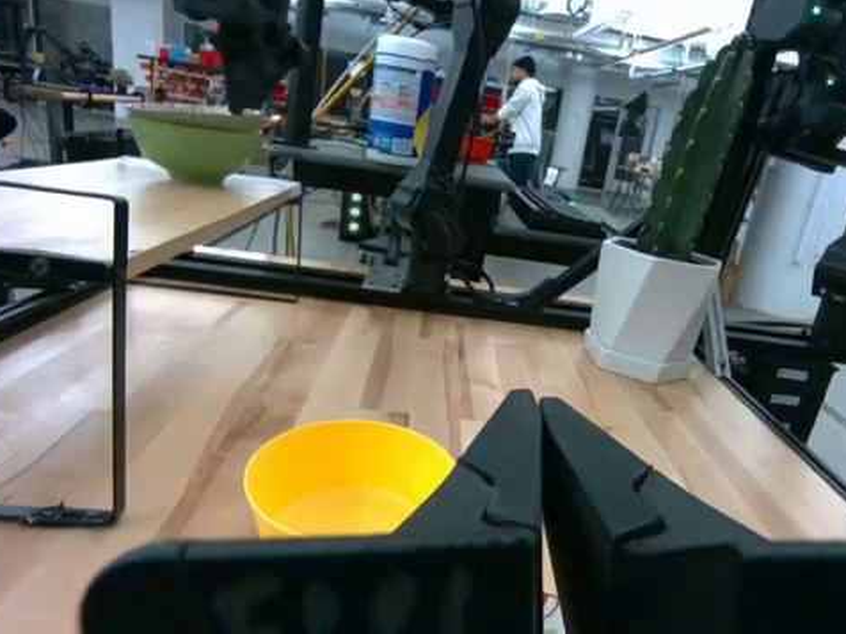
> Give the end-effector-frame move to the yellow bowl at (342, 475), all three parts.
4.6 inches to the left, 7.4 inches down, 9.8 inches forward.
